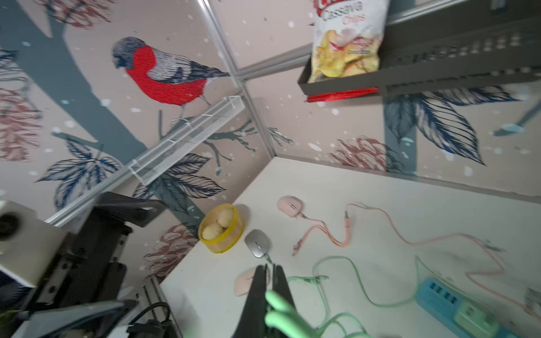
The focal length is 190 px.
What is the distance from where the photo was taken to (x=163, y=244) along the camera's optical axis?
0.745 m

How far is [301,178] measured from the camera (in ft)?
2.616

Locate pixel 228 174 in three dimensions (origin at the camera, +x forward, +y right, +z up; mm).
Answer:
(900, -193, -32)

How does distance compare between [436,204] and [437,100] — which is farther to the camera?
[436,204]

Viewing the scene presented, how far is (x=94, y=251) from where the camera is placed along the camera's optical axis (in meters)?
0.218

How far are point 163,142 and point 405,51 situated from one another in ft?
2.373

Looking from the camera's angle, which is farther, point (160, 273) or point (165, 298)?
point (160, 273)

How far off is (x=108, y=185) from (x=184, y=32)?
552 mm

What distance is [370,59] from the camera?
39.2 centimetres

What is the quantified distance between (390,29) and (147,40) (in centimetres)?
69.9

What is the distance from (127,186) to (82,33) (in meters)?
0.424

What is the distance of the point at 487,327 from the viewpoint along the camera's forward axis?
277mm

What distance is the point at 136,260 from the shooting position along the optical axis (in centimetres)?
69.1

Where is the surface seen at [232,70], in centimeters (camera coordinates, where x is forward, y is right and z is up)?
(82.3, -15.9, 38.9)

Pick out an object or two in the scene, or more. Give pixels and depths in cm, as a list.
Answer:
- yellow basket (225, 244): 66.7 cm

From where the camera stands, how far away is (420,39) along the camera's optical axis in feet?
1.245

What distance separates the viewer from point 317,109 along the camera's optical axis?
28.04 inches

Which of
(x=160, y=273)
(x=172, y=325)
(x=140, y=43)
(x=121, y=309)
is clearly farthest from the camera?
(x=160, y=273)
